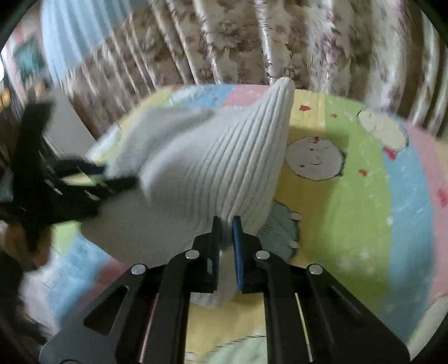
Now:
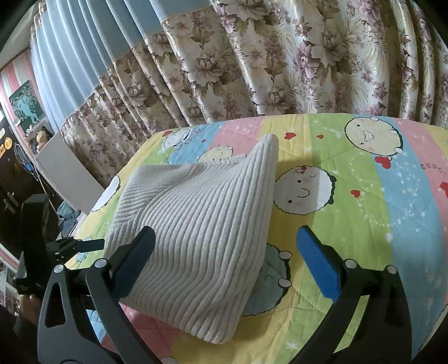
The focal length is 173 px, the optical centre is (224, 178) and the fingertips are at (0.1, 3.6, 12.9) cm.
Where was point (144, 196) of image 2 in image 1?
[149, 139]
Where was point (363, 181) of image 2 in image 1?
[370, 164]
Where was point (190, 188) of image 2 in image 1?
[198, 131]
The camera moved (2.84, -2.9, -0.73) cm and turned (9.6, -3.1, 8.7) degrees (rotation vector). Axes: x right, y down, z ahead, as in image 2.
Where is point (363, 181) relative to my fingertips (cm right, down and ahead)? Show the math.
Same point in image 1: (370, 164)
Lens distortion: too large to triangulate
Depth by eye ≈ 19.4 cm
Right of the camera ≈ 20.4 cm
Down from the camera ≈ 0.4 cm
Offset = (right, down, depth) - fingertips = (20.4, 0.4, 19.4) - (0.1, 3.6, 12.9) = (20.3, -3.2, 6.5) cm
Between the fingers? no
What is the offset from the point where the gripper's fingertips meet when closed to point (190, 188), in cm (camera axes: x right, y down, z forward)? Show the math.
Same point in image 1: (198, 131)
Lens distortion: small
With the camera's turn undone = (198, 131) rotated by (-9.6, 3.1, -8.7) degrees = (204, 165)
Disparity in y = 165 - 188 = -23 px
Pixels from centre = 165 - 178 = -13 px
Depth = (focal length · move down - pixels from centre · move ahead) / disparity = (173 · (-2.9) - (-13) · (-0.73)) / (-23) = (-501.7 - 9.49) / (-23) = -511.19 / (-23) = 22.2 cm
Right of the camera = (x - centre x) · depth / focal length = (190 - 224) · 22.2 / 173 = -4.4 cm
Down from the camera = (y - centre y) · depth / focal length = (188 - 178) · 22.2 / 173 = 1.3 cm
Offset = (right, down, depth) - fingertips = (-4.4, 1.3, 22.2) - (0.1, 3.6, 12.9) = (-4.5, -2.3, 9.3) cm
Between the fingers? no
